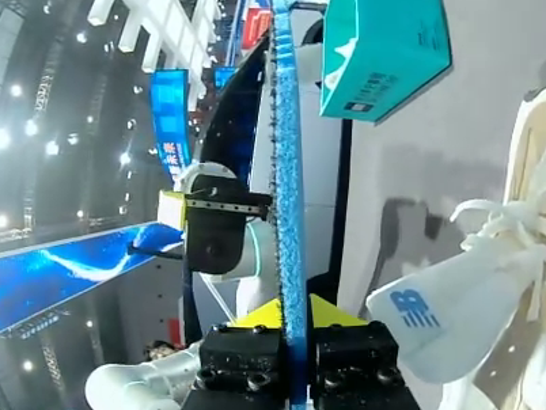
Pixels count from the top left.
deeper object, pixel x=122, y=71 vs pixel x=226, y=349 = Pixel x=122, y=71
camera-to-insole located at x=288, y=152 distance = 82 mm
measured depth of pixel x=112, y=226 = 5945 mm
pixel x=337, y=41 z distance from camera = 633 mm
